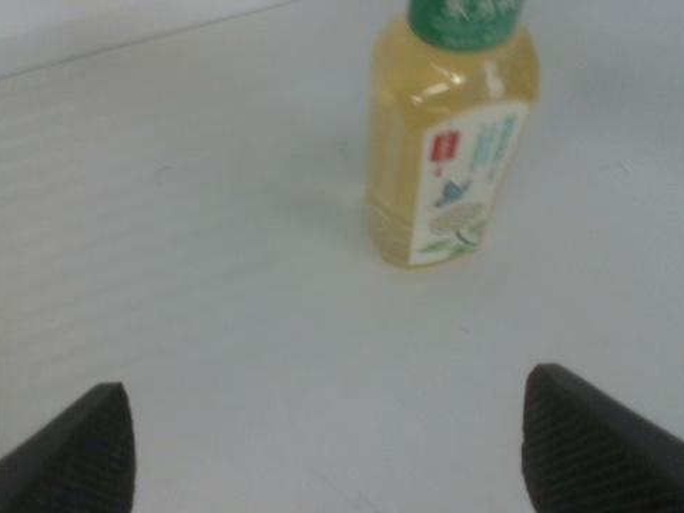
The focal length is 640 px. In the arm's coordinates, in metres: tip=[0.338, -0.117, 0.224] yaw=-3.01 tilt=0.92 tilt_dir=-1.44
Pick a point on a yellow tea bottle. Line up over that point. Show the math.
Yellow tea bottle: at (453, 80)
Spot straight below the gripper: below the picture
Error right in the picture ≈ 0.047 m
Error up in the picture ≈ 0.135 m
Picture right, in the arm's axes = (cos(yaw), sin(yaw)) = (cos(-3.01), sin(-3.01)) = (-0.991, -0.131)
Picture up, in the arm's axes = (-sin(yaw), cos(yaw)) = (0.131, -0.991)
Move = error right * picture right + error up * picture up = 0.047 * (-0.991, -0.131) + 0.135 * (0.131, -0.991) = (-0.029, -0.140) m
New position = tip + move = (0.338, -0.117) + (-0.029, -0.140) = (0.309, -0.257) m
Length of the move = sqrt((-0.029)^2 + (-0.140)^2) = 0.143 m
Lined up already (within 0.02 m)? 0.143 >= 0.02, so no
